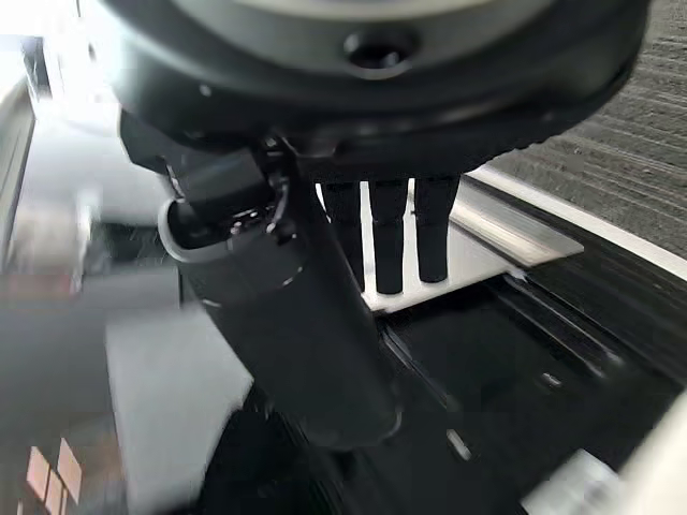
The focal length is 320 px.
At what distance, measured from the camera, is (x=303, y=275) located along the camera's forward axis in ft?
0.192

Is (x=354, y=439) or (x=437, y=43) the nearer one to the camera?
(x=437, y=43)

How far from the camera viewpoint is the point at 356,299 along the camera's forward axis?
2.83 inches

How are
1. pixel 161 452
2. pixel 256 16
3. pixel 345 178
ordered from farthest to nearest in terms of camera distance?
1. pixel 161 452
2. pixel 345 178
3. pixel 256 16

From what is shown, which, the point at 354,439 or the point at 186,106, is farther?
the point at 354,439

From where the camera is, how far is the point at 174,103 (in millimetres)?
48

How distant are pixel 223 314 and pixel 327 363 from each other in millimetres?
24

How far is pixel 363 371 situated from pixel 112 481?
149mm

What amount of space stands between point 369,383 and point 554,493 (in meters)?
0.151

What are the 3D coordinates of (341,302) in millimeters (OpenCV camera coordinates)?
(0, 7, 66)

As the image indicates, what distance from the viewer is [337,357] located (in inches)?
2.75

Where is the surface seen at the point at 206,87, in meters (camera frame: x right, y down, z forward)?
(-0.019, -0.026, 0.045)

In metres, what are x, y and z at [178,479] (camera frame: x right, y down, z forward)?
(-0.076, 0.097, 0.148)

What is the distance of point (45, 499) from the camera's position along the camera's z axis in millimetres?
138

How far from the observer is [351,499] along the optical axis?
0.481 feet

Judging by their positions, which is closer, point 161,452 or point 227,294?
point 227,294

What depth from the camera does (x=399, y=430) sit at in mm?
175

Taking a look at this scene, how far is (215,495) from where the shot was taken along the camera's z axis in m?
0.144

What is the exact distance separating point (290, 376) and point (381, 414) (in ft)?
0.094

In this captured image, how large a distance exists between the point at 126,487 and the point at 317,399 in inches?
5.28

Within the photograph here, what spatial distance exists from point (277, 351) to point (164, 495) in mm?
132

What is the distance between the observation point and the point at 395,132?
0.166 feet

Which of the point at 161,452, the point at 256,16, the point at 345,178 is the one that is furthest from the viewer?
the point at 161,452
